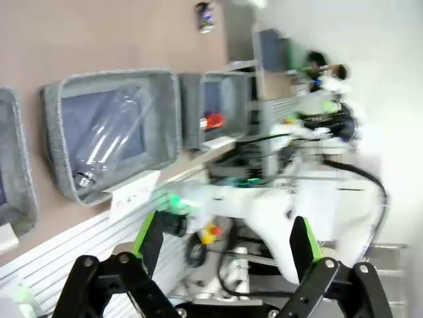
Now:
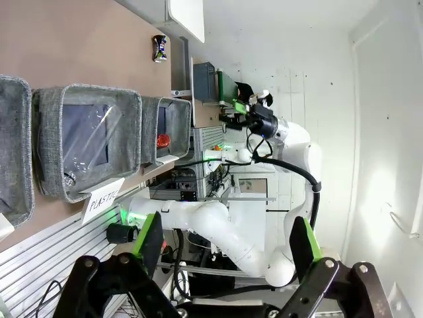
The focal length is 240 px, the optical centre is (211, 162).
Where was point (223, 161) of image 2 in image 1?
[292, 136]
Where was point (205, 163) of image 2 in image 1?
[272, 139]
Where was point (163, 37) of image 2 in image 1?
[209, 4]
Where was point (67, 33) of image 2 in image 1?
[79, 16]
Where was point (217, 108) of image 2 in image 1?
[289, 77]
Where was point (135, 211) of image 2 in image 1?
[188, 197]
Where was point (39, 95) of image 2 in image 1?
[44, 91]
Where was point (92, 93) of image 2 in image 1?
[114, 78]
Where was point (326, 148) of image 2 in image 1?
[402, 124]
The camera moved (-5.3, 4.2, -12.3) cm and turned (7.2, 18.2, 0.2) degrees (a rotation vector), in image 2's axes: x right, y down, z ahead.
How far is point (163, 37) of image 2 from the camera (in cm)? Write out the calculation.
Same point in image 1: (209, 4)
Lens distortion: too large to triangulate
Estimated depth ≈ 84.9 cm
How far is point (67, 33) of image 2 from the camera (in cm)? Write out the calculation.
Same point in image 1: (79, 16)
Lens distortion: too large to triangulate
Estimated depth ≈ 43.9 cm
